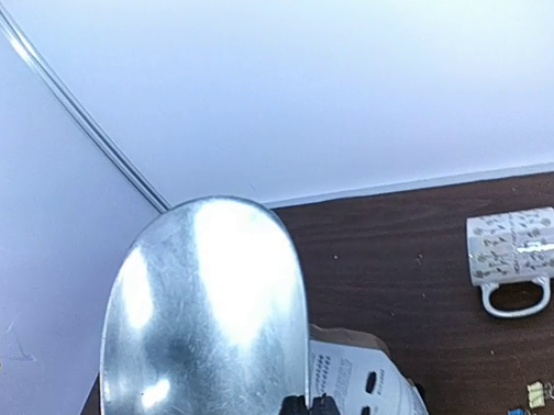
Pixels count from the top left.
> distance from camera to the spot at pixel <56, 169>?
Close to 75.8 centimeters.
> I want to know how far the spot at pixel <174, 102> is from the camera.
Depth: 69.9 centimeters.
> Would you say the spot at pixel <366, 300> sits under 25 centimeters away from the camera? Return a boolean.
False
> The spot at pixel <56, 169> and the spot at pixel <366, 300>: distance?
Estimated: 71.7 centimeters.
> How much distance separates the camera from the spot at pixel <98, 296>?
About 80.7 centimeters from the camera.
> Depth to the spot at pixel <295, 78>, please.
It's about 57.3 centimeters away.
